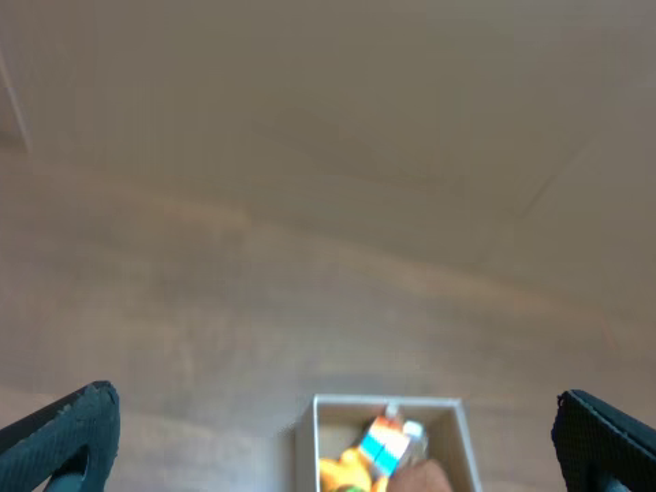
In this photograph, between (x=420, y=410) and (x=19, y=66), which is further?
(x=19, y=66)

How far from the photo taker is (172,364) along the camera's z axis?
59.0cm

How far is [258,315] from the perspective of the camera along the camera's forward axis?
0.670 metres

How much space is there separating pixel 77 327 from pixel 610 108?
0.756 metres

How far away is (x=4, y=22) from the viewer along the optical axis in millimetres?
573

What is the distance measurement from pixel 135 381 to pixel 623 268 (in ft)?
2.703

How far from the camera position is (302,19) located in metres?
0.530

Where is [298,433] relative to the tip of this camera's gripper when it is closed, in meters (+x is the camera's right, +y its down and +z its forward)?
(-0.038, 0.202, 0.462)

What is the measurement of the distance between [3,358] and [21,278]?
11.8 cm

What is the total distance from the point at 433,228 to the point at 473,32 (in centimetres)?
33.6

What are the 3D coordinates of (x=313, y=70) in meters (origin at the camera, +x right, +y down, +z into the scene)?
(-0.018, -0.228, 0.577)

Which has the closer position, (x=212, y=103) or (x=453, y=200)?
(x=212, y=103)

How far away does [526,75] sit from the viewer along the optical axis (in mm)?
551

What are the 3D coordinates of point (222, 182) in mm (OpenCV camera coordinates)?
(-174, -105, 740)

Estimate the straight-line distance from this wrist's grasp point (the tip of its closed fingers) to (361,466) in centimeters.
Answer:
47.7

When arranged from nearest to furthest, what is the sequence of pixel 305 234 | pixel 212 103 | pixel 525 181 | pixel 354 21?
pixel 354 21 → pixel 212 103 → pixel 525 181 → pixel 305 234

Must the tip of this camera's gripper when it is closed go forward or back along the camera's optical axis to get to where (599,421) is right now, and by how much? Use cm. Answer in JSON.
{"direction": "back", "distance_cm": 1.7}

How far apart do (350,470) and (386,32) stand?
0.520m

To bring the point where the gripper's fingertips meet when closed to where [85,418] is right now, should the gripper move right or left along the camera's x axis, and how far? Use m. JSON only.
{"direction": "left", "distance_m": 0.047}

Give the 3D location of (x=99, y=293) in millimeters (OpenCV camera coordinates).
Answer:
(-318, 66, 623)

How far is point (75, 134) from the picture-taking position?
27.47 inches

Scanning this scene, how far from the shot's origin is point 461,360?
71.4cm

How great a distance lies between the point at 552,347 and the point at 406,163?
1.427 feet

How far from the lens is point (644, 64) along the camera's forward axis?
1.715ft

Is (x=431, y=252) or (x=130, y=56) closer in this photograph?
(x=130, y=56)

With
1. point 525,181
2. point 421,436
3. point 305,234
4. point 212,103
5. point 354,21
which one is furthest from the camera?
point 305,234

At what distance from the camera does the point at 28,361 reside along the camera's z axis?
0.545 metres
